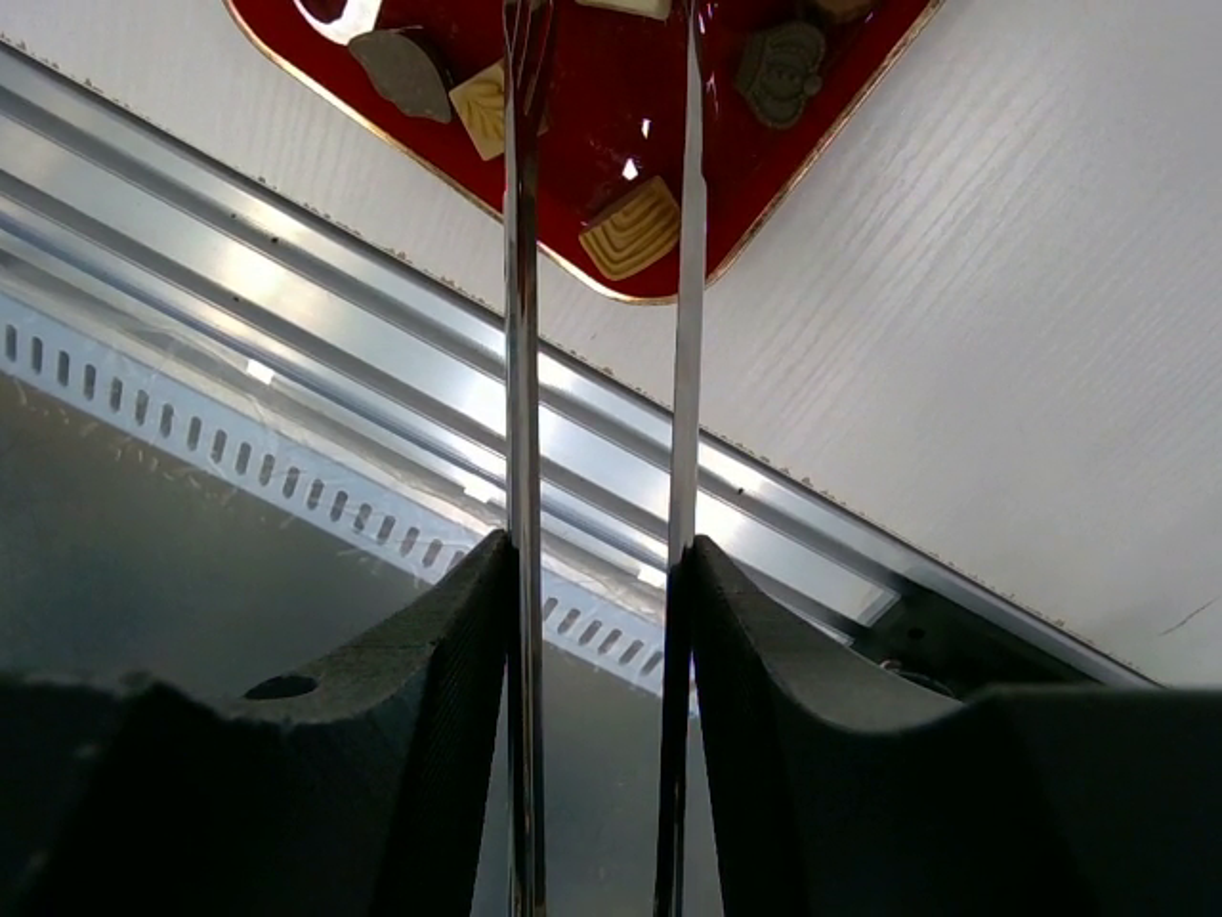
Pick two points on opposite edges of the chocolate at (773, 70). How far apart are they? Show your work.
True span ≈ 2.1 cm
Endpoints: (744, 60), (820, 86)
Apparent span = √((820 - 744)² + (86 - 60)²) = 80 px
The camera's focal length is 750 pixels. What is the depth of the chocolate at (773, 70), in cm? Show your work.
Depth = focal length · true span / apparent span = 750 · 2.1 / 80 = 19.7 cm
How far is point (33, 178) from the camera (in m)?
0.259
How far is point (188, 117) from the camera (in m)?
0.240
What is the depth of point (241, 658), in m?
0.377
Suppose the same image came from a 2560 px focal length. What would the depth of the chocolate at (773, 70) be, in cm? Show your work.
Depth = focal length · true span / apparent span = 2560 · 2.1 / 80 = 67.2 cm
